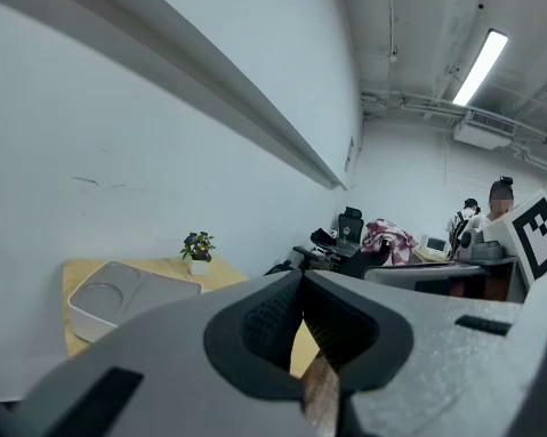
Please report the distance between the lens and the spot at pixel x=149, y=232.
Seen from the camera, the spot at pixel x=149, y=232 lies at a depth of 58 centimetres.
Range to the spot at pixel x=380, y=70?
The spot at pixel x=380, y=70 sits 157 centimetres from the camera.
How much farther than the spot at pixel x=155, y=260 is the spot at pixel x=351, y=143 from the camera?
The distance from the camera to the spot at pixel x=351, y=143 minus the distance to the spot at pixel x=155, y=260 comes out to 168 centimetres.
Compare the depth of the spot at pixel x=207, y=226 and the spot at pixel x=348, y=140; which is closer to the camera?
Comparing the spot at pixel x=207, y=226 with the spot at pixel x=348, y=140, the nearer to the camera is the spot at pixel x=207, y=226.
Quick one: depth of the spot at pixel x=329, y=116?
In this image, the depth of the spot at pixel x=329, y=116 is roughly 128 centimetres.
